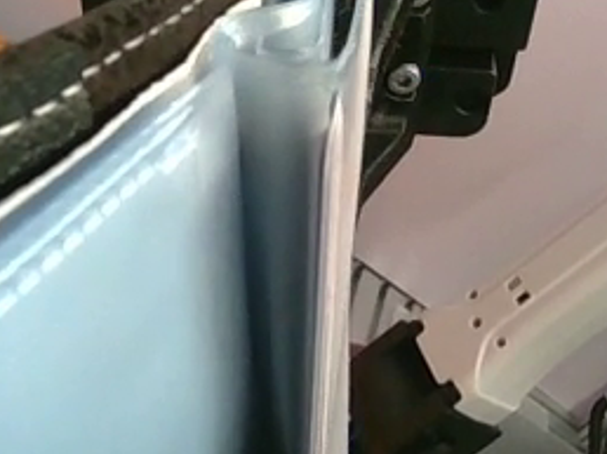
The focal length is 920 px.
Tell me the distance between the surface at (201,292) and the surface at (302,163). 0.016 meters.
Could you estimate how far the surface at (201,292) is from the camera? 0.085 meters.
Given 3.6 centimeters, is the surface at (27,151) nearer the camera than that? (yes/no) No.
